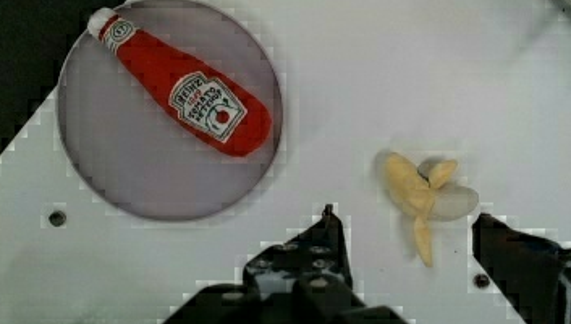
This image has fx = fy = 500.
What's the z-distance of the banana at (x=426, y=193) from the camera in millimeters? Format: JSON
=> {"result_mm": 547}
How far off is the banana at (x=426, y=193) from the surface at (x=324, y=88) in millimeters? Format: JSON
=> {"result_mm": 163}
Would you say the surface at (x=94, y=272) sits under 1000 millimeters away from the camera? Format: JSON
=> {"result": true}
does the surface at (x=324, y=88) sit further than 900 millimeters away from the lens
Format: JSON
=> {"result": false}
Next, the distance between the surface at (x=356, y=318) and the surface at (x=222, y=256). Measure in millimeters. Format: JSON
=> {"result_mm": 490}
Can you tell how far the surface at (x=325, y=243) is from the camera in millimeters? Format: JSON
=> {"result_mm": 136}
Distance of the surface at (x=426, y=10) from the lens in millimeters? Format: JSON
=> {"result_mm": 550}
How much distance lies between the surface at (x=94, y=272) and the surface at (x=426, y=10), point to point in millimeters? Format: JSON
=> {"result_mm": 472}
